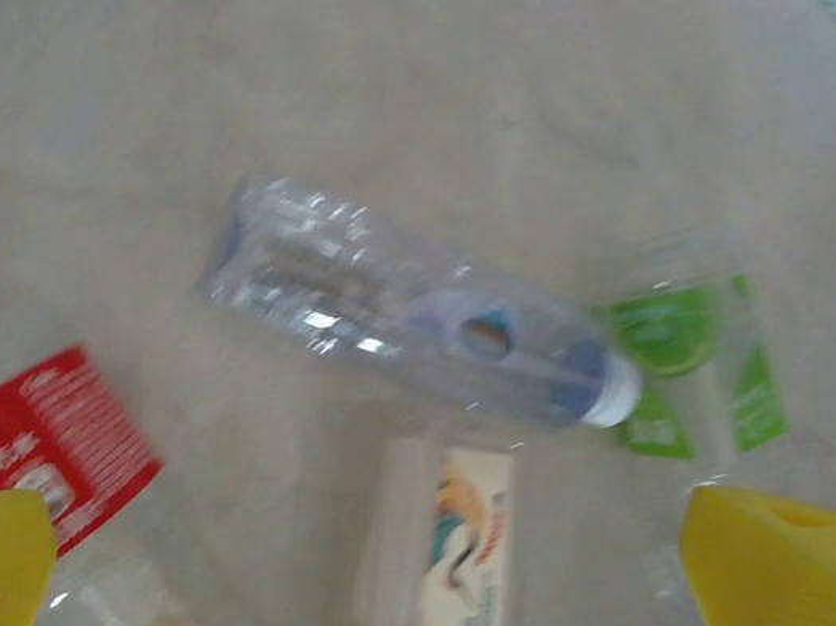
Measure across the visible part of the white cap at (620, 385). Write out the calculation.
Real span: about 3.0 cm
Edges: (603, 427), (630, 362)
Span in pixels = sqrt((630 - 603)^2 + (427 - 362)^2) = 70 px
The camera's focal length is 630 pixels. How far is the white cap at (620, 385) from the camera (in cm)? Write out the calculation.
Distance from the camera = focal length * real span / span in pixels = 630 * 3.0 / 70 = 27.0 cm
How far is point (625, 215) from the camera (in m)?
0.333
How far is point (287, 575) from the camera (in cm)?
23.8
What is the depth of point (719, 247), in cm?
35.7
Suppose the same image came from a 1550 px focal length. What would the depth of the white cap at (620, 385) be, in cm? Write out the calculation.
Distance from the camera = focal length * real span / span in pixels = 1550 * 3.0 / 70 = 66.4 cm
